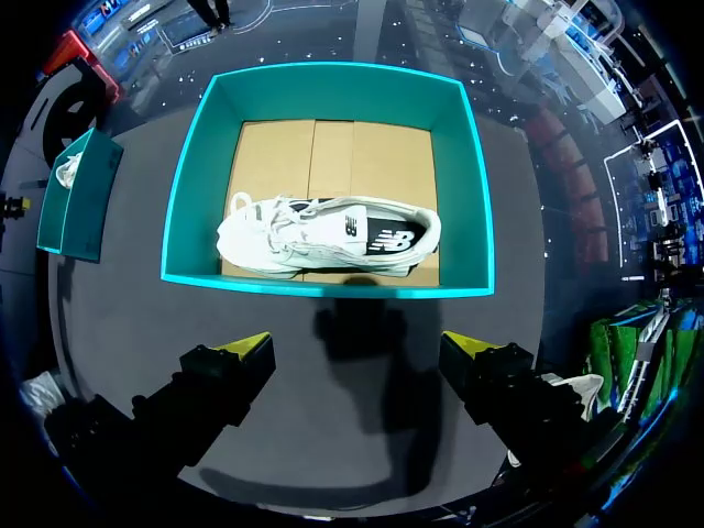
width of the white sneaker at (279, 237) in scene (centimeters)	7.5
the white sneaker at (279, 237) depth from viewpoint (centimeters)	25.8
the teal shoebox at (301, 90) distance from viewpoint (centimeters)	28.7
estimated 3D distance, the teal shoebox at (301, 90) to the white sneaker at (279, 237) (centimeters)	23.3
